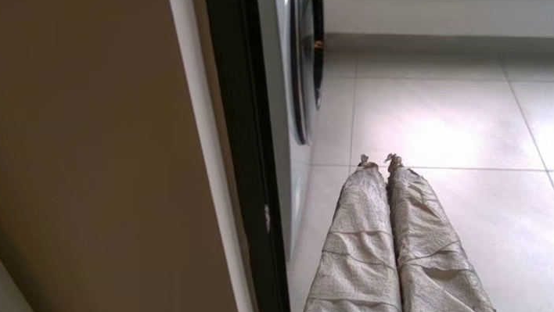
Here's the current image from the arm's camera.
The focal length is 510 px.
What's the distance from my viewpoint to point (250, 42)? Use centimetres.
55.7 centimetres
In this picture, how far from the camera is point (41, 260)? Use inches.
25.0 inches
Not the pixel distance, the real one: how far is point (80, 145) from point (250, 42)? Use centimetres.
20.1 centimetres
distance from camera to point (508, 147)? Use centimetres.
156.8 centimetres
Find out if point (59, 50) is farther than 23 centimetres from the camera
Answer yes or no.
Yes
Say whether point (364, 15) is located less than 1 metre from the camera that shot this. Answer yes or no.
No
